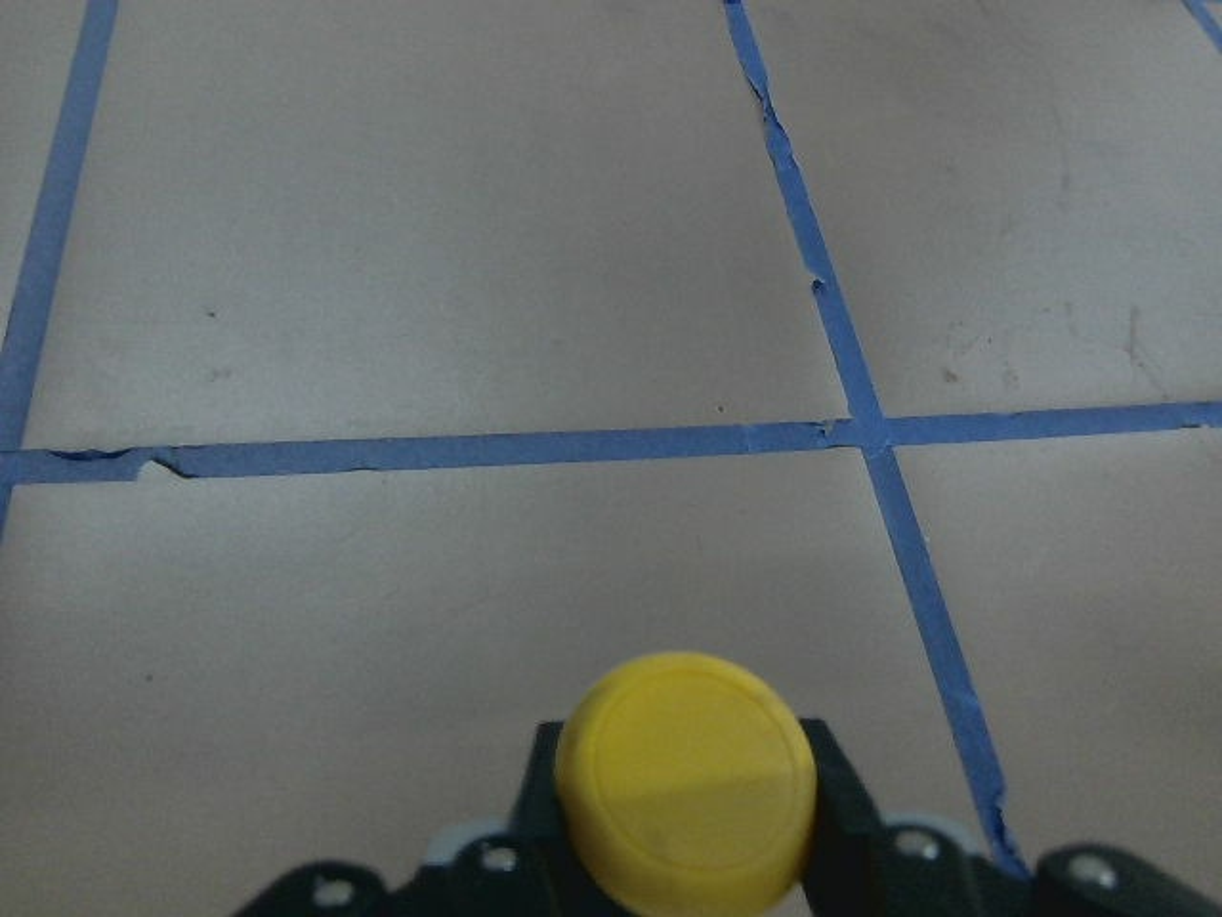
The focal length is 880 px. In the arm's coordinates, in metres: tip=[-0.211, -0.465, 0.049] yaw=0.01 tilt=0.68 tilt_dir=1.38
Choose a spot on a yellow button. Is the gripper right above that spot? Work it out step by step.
Yellow button: at (684, 763)
Where the gripper would land: (681, 784)
Error right in the picture ≈ -0.004 m
Error up in the picture ≈ -0.001 m
Picture right, in the arm's axes = (cos(yaw), sin(yaw)) = (cos(0.01), sin(0.01)) = (1.000, 0.010)
Picture up, in the arm's axes = (-sin(yaw), cos(yaw)) = (-0.010, 1.000)
Move = error right × picture right + error up × picture up = -0.004 × (1.000, 0.010) + (-0.001) × (-0.010, 1.000) = (-0.004, -0.001) m
Target = tip + move = (-0.211, -0.465) + (-0.004, -0.001) = (-0.215, -0.466) m
Length of the move = √((-0.004)² + (-0.001)²) = 0.004 m
Lined up (within 0.02 m)? 0.004 < 0.02, so yes
